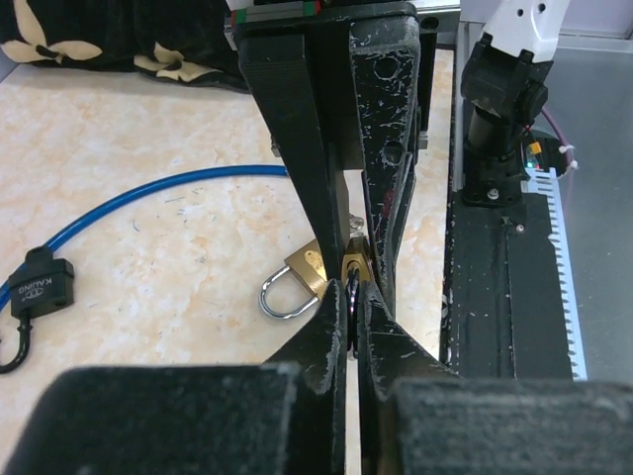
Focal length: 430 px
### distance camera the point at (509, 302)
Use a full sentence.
The photo places the point at (509, 302) at a depth of 42.0 cm.

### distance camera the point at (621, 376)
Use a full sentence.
The photo places the point at (621, 376) at a depth of 36.7 cm.

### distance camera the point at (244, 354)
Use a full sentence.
The photo places the point at (244, 354) at a depth of 42.1 cm.

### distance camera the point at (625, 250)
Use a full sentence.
The photo places the point at (625, 250) at a depth of 44.0 cm.

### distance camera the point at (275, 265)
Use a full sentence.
The photo places the point at (275, 265) at a depth of 47.5 cm.

